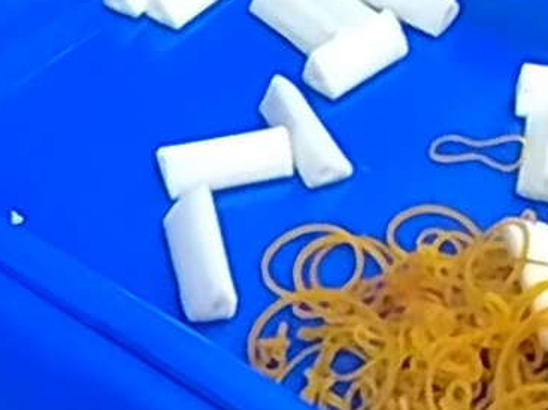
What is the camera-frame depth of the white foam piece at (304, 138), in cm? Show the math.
Edge pixels: (271, 79), (342, 181)
Physical span across the line of sight ~ 4.7 cm
Apparent span = sqrt((342 - 271)**2 + (181 - 79)**2) = 124 px
Focal length ~ 1140 px
Distance = focal length * physical span / apparent span = 1140 * 4.7 / 124 = 43.2 cm
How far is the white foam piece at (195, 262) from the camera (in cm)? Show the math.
Edge pixels: (183, 192), (215, 322)
Physical span across the line of sight ~ 4.3 cm
Apparent span = sqrt((215 - 183)**2 + (322 - 192)**2) = 134 px
Distance = focal length * physical span / apparent span = 1140 * 4.3 / 134 = 36.6 cm
